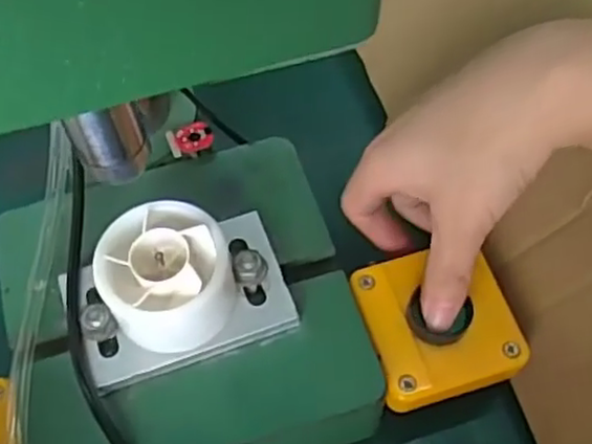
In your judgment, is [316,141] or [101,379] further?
[316,141]

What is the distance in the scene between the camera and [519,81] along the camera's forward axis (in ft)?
0.89

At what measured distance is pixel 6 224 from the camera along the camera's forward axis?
0.36 m

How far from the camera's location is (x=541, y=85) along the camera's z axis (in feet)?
0.88

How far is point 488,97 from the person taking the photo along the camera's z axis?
0.28m

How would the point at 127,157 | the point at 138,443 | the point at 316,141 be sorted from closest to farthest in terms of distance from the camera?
the point at 127,157
the point at 138,443
the point at 316,141

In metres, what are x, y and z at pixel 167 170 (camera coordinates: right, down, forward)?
(-0.068, -0.027, 0.376)

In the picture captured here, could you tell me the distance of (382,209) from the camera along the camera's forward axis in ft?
1.20

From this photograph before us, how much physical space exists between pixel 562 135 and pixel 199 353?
0.578 ft

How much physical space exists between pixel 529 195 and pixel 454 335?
85 millimetres

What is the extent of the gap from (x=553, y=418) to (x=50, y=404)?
0.24m

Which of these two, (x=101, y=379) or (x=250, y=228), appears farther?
(x=250, y=228)

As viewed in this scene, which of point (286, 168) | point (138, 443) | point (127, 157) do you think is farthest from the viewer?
point (286, 168)

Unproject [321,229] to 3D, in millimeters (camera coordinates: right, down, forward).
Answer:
(12, 4, 357)

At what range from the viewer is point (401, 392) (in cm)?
32.7

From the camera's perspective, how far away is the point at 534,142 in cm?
27.8

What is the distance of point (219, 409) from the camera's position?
319mm

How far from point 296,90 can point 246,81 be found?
34 millimetres

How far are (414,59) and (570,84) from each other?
0.17 metres

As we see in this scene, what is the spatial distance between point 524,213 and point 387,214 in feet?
0.22

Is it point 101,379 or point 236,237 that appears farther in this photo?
point 236,237

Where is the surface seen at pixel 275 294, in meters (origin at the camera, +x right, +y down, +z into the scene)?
(-0.010, 0.034, 0.332)

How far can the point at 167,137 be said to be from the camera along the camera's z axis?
0.38 m
